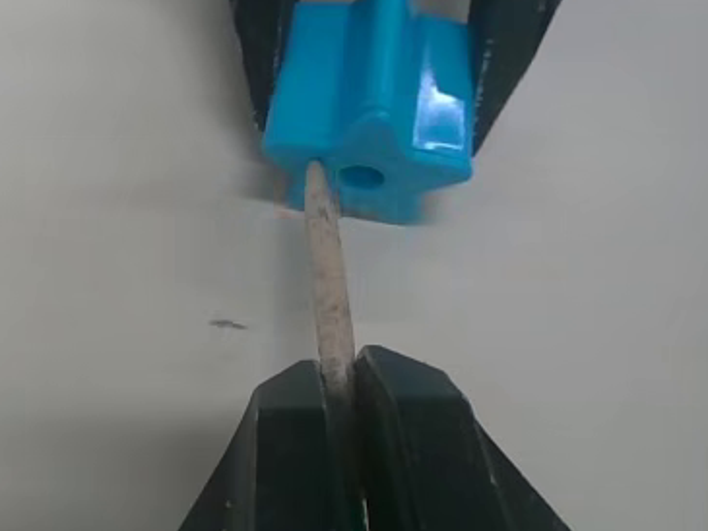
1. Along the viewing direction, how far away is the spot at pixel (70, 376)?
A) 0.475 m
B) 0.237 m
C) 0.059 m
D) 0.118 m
D
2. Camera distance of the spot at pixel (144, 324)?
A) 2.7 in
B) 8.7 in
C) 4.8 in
C
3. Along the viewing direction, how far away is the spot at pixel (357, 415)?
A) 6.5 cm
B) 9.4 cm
B
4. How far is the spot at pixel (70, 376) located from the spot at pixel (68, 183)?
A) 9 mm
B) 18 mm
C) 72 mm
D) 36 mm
D
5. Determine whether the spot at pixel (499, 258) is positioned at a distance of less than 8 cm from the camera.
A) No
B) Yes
A
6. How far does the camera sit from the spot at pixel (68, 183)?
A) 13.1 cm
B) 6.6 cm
A
